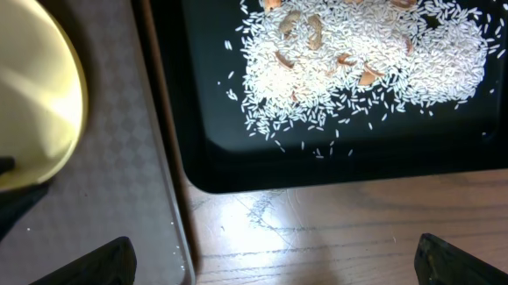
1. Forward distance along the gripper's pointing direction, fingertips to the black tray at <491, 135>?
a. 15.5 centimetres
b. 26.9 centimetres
a
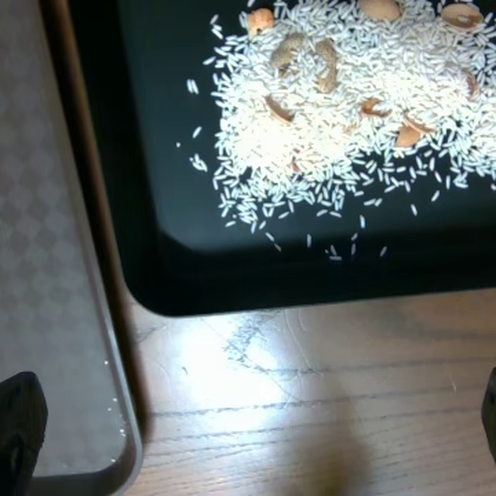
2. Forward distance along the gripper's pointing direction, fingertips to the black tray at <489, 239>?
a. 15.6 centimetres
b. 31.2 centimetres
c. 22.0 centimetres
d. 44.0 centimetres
a
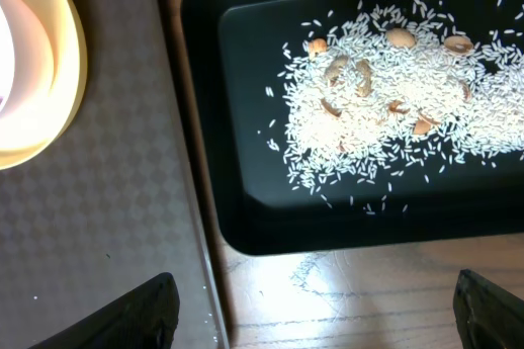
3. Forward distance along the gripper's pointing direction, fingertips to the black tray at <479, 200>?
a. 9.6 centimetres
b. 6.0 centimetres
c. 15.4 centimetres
c
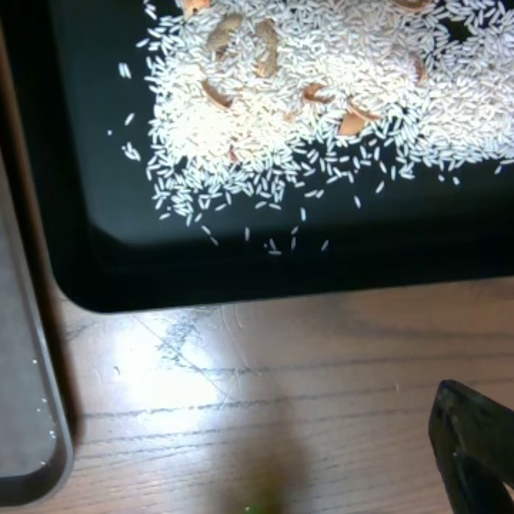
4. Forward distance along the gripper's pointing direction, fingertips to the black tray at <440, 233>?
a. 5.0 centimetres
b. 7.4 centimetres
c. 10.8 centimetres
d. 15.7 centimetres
d
